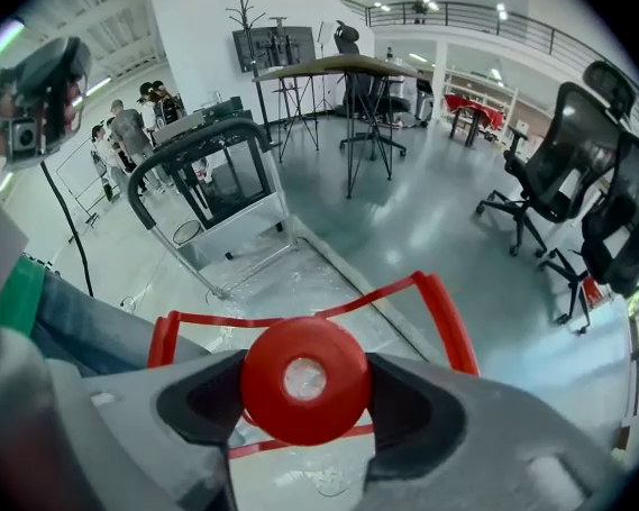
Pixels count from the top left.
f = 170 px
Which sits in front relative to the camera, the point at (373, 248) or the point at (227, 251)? the point at (227, 251)
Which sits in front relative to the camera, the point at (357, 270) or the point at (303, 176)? the point at (357, 270)
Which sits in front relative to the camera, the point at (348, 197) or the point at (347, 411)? the point at (347, 411)
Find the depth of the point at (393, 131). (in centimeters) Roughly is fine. 216 centimeters
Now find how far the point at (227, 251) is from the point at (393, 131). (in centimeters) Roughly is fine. 278 centimeters
